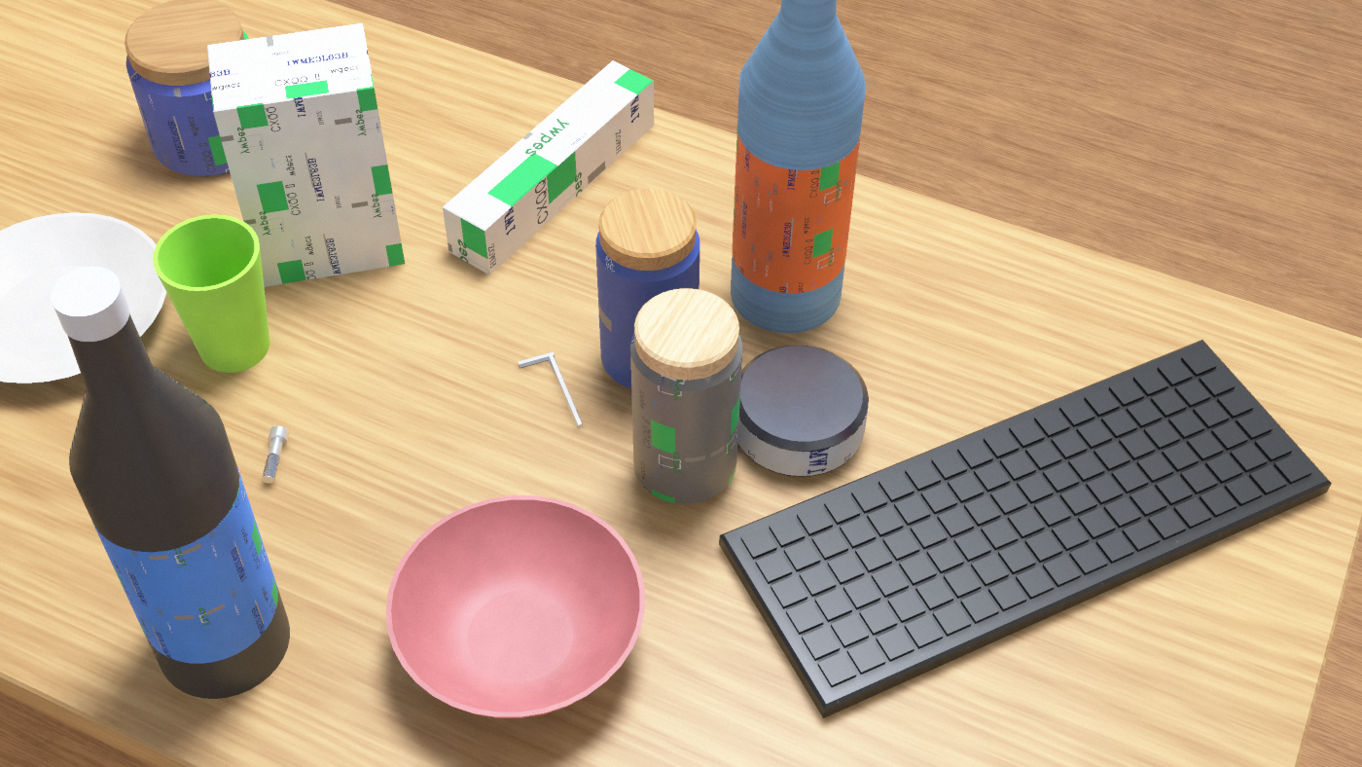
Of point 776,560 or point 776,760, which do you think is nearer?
point 776,760

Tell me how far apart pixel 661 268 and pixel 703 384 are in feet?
0.30

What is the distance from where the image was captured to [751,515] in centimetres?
103.9

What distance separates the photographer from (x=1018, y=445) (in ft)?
3.47

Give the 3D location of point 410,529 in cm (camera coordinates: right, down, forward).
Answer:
(-16.5, 8.9, 103.0)

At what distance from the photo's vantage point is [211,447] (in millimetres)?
827

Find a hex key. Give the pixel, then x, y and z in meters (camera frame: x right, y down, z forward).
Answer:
(559, 382), at (-0.079, -0.001, 1.099)

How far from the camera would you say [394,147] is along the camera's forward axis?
49.01 inches

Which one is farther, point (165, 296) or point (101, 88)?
point (101, 88)

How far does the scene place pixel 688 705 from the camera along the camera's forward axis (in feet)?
3.14

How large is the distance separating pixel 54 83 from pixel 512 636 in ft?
2.02

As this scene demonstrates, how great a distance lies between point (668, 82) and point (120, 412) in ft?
5.37

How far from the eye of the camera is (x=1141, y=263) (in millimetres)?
2134

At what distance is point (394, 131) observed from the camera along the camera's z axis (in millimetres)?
1255

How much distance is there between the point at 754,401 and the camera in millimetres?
1051

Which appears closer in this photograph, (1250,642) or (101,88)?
(1250,642)

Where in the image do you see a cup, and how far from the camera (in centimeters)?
[226, 307], 105.1 centimeters

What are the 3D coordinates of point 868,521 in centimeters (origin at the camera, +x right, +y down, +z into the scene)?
(11.3, 8.3, 102.0)

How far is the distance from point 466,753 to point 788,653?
19.0 cm
